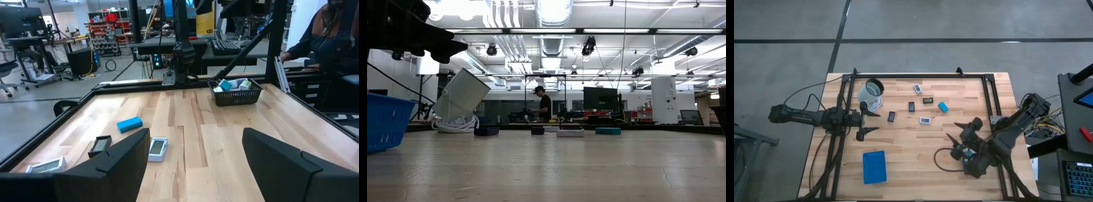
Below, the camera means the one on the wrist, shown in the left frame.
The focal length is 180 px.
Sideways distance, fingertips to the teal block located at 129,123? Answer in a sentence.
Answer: To line the gripper up with the teal block located at 129,123, it needs to move 5.9 inches left.
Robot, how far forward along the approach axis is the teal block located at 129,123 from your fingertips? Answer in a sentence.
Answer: The forward offset of the teal block located at 129,123 from the gripper's fingertips along the tool axis is 13.4 inches.
